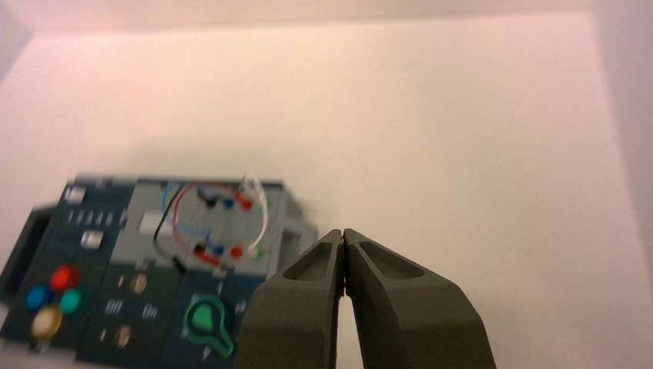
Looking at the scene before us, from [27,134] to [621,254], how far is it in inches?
38.21

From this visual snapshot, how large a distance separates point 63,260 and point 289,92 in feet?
1.293

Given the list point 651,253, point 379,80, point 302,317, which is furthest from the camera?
point 379,80

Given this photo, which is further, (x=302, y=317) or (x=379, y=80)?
(x=379, y=80)

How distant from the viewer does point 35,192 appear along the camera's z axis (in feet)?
1.865

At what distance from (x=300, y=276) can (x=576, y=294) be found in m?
0.413

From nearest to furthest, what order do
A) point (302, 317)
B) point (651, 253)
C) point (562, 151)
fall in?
point (302, 317) → point (651, 253) → point (562, 151)

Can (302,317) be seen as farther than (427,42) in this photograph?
No

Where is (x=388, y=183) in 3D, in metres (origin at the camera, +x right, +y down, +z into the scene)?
(0.089, 0.001, 0.459)

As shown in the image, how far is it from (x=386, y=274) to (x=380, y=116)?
439 mm

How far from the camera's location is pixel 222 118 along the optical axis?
55.9 centimetres

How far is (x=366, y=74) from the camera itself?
0.543 meters

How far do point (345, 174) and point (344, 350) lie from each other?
0.228 meters

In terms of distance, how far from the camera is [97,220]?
41.6 centimetres

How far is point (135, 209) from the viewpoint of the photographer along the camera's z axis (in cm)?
41.2

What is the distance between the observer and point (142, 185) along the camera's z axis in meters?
0.426

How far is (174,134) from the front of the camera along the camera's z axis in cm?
56.4

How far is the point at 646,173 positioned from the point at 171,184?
1.935 ft

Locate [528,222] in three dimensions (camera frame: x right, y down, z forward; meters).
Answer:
(0.254, 0.050, 0.405)

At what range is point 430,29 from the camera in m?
0.558

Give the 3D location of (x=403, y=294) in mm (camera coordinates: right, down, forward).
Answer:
(19, 27, 79)

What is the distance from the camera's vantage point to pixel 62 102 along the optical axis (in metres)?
0.649

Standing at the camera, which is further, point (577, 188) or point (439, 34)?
point (439, 34)
